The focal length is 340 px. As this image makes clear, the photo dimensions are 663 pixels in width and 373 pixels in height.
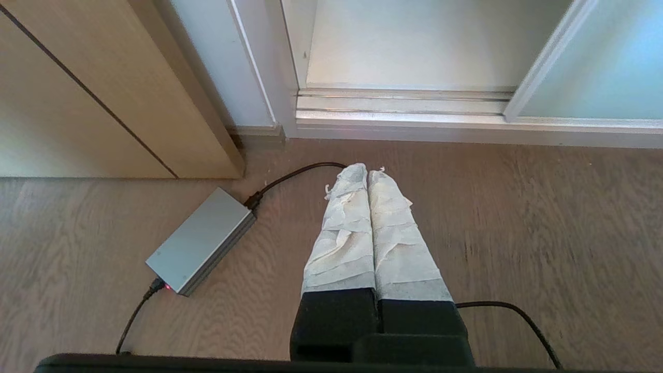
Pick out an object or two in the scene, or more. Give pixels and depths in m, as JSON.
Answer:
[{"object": "floor track", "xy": [404, 101], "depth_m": 0.803}]

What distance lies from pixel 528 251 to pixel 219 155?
67.1 cm

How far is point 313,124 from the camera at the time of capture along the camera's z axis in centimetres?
81.0

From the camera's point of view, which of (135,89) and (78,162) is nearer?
(135,89)

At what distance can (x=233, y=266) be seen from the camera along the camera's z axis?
0.717 metres

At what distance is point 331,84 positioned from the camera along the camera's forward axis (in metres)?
0.829

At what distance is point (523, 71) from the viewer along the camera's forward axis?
32.26 inches

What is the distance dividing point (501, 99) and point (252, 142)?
60.1cm

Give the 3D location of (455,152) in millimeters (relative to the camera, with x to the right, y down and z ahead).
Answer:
(299, -93, 819)

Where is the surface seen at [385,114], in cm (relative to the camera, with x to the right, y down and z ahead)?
(12.6, -17.8, 79.2)

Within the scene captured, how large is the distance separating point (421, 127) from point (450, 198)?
179 millimetres

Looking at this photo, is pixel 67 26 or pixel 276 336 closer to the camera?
pixel 67 26

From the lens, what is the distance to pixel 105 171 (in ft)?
2.485

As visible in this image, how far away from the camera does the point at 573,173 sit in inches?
30.87

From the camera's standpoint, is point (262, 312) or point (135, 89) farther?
point (262, 312)

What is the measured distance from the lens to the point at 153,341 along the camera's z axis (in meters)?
0.664

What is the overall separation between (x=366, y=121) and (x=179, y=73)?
42.9 centimetres

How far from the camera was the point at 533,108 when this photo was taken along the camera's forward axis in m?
0.734
